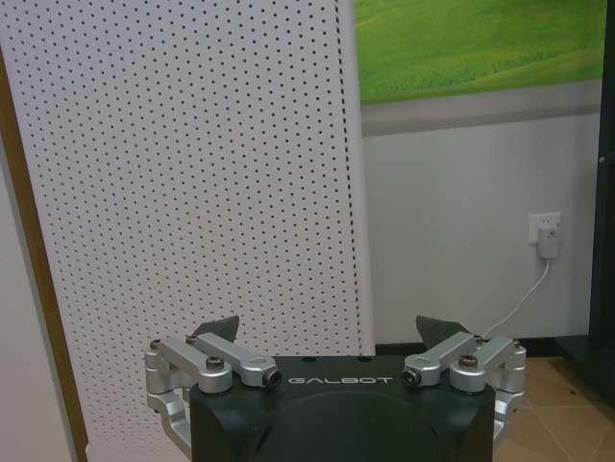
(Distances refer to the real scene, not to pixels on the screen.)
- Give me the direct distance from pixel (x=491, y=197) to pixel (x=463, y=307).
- Roughly 33.2 cm.
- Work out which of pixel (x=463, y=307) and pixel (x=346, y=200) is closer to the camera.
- Pixel (x=346, y=200) sits closer.
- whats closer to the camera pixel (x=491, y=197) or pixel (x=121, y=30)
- That's pixel (x=121, y=30).
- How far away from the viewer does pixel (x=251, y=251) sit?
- I'd say 60.8 cm.
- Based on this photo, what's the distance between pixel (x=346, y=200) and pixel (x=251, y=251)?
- roughly 17.2 cm
